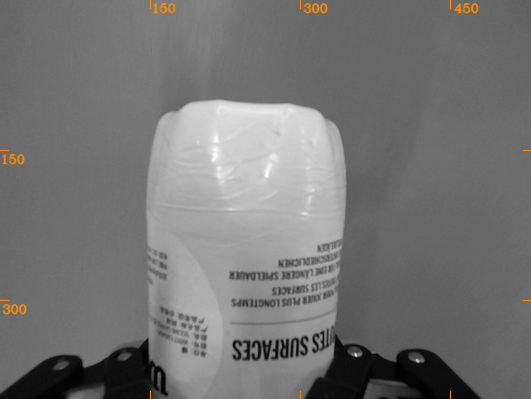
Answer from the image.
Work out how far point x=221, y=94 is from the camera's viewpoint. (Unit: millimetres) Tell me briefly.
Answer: The distance between the lens and point x=221, y=94 is 184 mm.
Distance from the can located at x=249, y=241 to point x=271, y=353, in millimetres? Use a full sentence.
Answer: Taking depth into account, point x=271, y=353 and the can located at x=249, y=241 are 35 mm apart.
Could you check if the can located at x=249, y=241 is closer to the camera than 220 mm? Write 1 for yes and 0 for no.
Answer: 1
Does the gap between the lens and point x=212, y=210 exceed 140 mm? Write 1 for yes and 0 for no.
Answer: 0
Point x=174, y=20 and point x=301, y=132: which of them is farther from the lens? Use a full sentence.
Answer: Seen from the camera, of point x=174, y=20 and point x=301, y=132 the further one is point x=174, y=20.
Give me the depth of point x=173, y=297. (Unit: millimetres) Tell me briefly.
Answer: The depth at point x=173, y=297 is 100 mm.
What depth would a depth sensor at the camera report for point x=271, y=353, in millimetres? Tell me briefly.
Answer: The camera sees point x=271, y=353 at a depth of 97 mm.
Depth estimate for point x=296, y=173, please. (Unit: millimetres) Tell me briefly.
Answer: The camera is separated from point x=296, y=173 by 97 mm.
